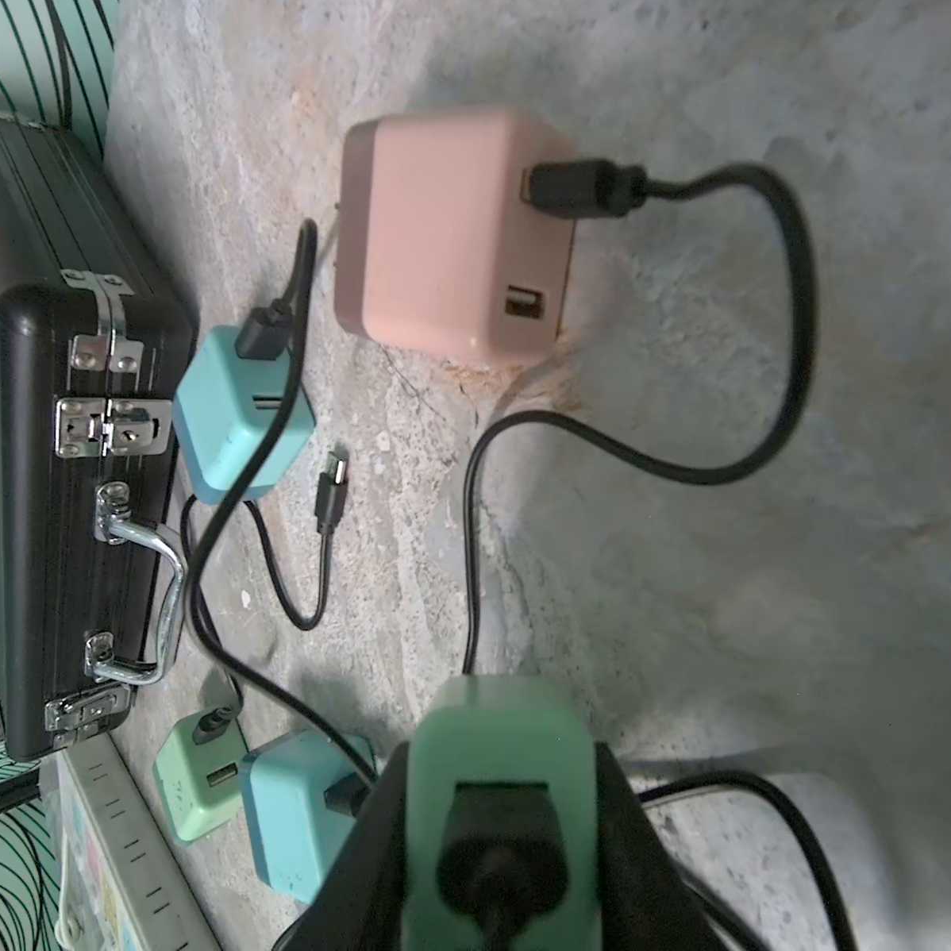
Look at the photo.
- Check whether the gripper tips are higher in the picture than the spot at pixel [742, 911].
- Yes
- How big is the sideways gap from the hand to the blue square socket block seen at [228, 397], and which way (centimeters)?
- Left by 8.4cm
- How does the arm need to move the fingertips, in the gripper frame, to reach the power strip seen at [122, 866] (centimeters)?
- Left by 23.0cm, down by 26.3cm, forward by 12.8cm
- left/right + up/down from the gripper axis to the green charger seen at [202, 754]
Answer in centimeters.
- Left by 12.9cm, down by 12.1cm
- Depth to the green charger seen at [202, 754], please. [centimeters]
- 23.4cm
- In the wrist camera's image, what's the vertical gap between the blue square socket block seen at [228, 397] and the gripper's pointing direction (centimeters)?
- Up by 3.2cm
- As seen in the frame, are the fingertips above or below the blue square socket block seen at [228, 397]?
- Below
